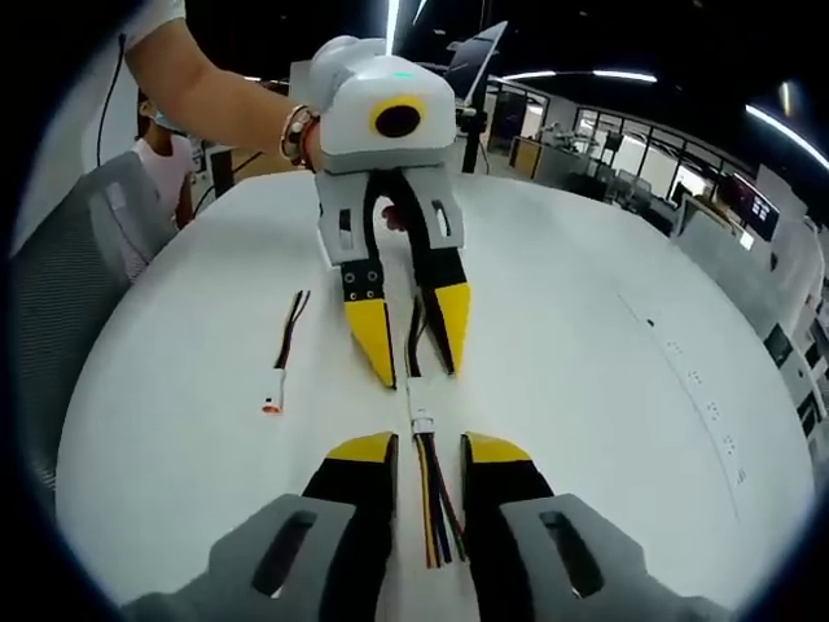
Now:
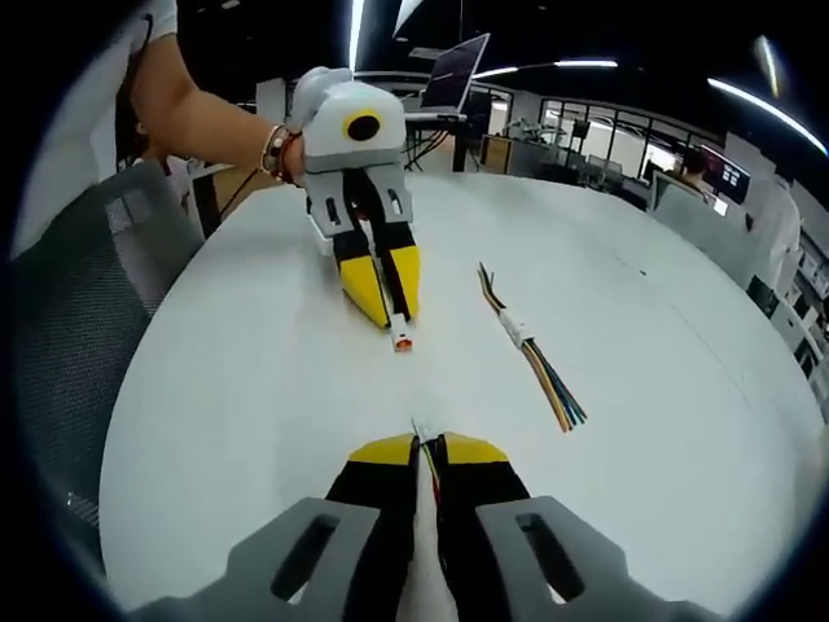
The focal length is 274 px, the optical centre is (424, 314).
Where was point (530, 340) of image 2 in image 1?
[429, 430]
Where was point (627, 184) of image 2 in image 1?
[655, 204]
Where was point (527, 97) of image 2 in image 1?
[563, 104]
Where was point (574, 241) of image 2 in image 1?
[571, 270]
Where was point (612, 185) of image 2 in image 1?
[639, 203]
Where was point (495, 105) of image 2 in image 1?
[530, 108]
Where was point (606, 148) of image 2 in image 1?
[638, 164]
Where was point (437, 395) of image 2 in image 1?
[287, 475]
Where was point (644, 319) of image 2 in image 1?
[633, 396]
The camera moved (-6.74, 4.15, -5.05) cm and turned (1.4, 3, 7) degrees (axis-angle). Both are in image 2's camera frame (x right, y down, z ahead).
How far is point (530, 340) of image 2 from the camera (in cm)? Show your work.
In image 1: (429, 430)
Lens distortion: small
Corrected for the turn = (429, 430) rotated by (-1.4, -3, -7) degrees = (429, 437)
Disparity in x = 429 - 530 = -101 px
Pixels from centre = 429 - 424 = 5 px
Depth = (focal length * move right - pixels from centre * move ahead) / disparity = (274 * (-6.74) - 5 * (-5.05)) / (-101) = (-1846.76 - (-25.25)) / (-101) = -1821.51 / (-101) = 18.0 cm
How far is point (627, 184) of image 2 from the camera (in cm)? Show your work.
In image 1: (655, 204)
Lens distortion: too large to triangulate
Depth by eye ~ 316.3 cm
